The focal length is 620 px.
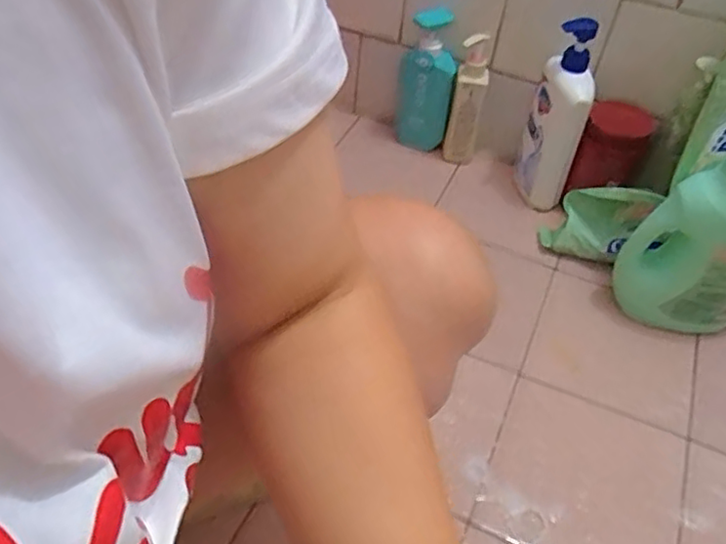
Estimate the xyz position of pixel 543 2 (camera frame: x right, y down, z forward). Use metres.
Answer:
(0.233, -0.348, 0.796)

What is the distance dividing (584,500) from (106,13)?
0.609 metres

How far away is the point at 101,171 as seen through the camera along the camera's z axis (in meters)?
0.178

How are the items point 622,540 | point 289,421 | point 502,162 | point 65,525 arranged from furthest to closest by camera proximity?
point 502,162, point 622,540, point 289,421, point 65,525

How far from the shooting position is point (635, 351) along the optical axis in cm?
74.9

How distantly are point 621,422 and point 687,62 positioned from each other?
0.433 metres

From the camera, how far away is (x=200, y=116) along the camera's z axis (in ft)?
0.681

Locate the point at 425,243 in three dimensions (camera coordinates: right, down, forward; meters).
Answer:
(0.037, -0.017, 0.363)

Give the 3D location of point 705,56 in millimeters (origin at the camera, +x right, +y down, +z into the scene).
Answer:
(401, -252, 713)

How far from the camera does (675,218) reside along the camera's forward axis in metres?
0.693

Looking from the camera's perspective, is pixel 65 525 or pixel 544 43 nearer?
pixel 65 525

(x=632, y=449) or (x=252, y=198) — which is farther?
(x=632, y=449)

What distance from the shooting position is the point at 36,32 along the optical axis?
158 millimetres

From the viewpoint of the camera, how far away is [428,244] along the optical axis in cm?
36.3

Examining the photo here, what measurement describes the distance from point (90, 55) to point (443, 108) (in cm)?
78.9

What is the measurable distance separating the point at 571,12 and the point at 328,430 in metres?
0.714

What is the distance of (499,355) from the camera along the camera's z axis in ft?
2.408

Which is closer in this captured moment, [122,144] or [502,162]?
[122,144]

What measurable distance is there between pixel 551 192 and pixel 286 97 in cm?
72.4

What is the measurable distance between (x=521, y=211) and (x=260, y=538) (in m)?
0.589

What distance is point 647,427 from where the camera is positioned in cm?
67.2

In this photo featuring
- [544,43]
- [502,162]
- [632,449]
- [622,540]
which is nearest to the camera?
[622,540]

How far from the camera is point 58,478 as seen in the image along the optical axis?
177 millimetres
